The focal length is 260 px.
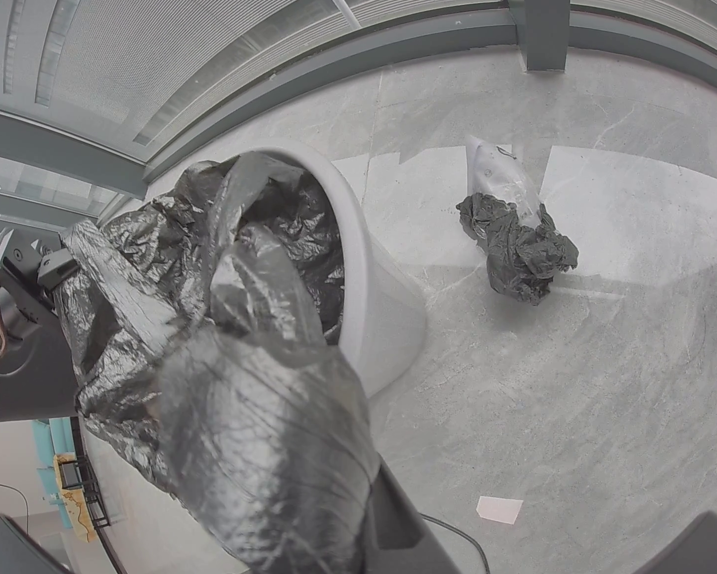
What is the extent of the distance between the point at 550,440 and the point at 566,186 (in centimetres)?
30.2

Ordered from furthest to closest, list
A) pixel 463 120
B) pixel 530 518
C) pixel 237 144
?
pixel 237 144 > pixel 463 120 > pixel 530 518

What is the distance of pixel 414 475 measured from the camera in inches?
10.58

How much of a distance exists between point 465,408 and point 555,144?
366 millimetres

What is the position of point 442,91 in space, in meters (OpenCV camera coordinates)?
(0.140, -0.329, 0.364)

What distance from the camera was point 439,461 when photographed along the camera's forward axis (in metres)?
0.260

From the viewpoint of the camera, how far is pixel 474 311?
11.09 inches

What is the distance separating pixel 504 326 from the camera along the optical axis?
0.263 meters

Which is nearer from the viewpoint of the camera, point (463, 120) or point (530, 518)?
point (530, 518)

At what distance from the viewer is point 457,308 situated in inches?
11.46

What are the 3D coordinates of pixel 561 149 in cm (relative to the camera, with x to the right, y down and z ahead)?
(27.2, -19.1, 27.2)

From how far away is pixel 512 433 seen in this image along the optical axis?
23.1 centimetres

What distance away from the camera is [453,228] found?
31.7 cm

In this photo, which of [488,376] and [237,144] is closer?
[488,376]

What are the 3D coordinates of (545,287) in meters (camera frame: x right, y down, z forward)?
(0.186, -0.004, 0.222)

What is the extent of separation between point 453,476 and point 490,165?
0.353 m

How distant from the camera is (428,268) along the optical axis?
0.318 meters

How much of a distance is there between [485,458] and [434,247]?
0.263 metres

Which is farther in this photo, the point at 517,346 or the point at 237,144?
the point at 237,144

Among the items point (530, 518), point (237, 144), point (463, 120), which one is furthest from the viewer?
point (237, 144)

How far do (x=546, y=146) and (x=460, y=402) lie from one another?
354 millimetres

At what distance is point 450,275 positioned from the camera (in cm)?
30.4

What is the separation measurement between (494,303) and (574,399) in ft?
0.458
